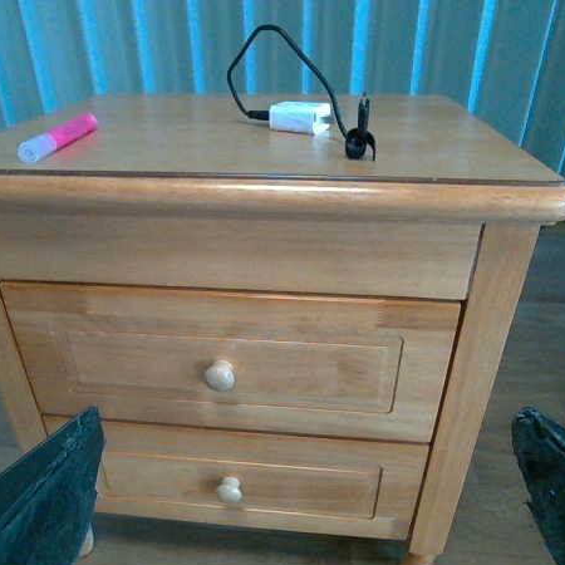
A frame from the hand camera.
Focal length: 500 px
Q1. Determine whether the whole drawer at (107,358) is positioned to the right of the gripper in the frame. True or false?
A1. false

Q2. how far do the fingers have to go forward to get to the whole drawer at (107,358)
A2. Close to 29.8 centimeters.

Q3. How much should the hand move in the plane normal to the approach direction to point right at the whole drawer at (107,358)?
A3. It's 14.8 centimeters left and 20.1 centimeters down.

